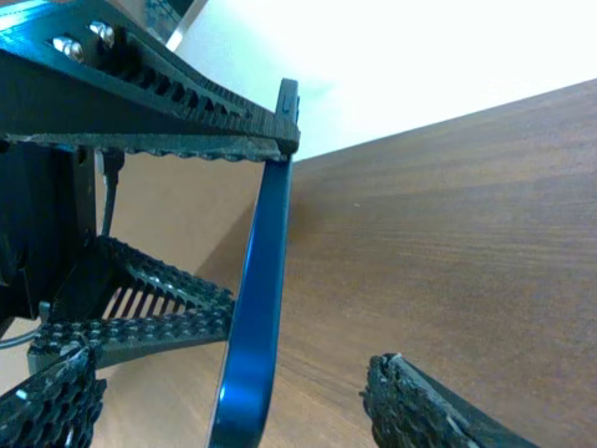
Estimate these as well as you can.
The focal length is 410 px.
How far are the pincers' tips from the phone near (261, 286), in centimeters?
3 centimeters
